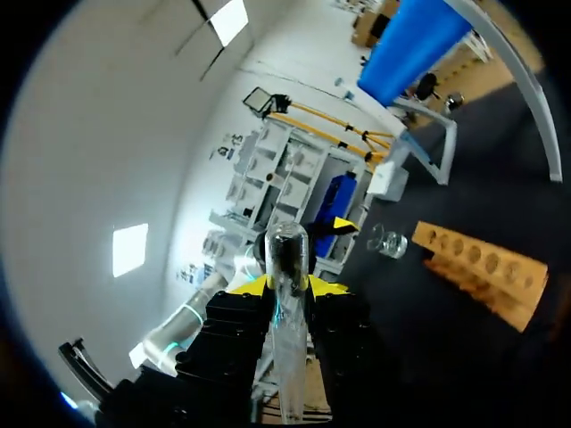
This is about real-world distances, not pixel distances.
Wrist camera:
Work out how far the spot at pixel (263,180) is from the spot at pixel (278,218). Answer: ~0.42 meters.
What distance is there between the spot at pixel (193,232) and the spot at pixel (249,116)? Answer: ~1.82 meters.
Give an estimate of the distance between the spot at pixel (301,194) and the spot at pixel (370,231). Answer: ~1.20 meters.
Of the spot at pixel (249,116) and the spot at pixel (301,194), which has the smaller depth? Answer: The spot at pixel (301,194).
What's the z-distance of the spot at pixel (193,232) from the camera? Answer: ~2.49 meters.
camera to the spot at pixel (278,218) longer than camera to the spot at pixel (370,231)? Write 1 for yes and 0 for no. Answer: 1
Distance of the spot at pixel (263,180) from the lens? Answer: ~1.89 meters.
